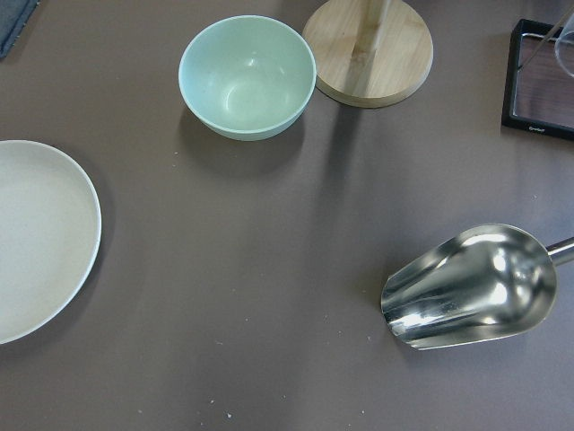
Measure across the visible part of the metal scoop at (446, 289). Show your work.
Real size ≈ 14.8 cm
Edges: (382, 300), (554, 271)
Size in pixels = √((554 - 382)² + (300 - 271)²) = 174 px
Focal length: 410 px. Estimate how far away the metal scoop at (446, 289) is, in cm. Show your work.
Depth = focal length × real size / size in pixels = 410 × 14.8 / 174 = 34.9 cm
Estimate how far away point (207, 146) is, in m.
0.44
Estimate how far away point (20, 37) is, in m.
0.49
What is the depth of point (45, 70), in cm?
47.4
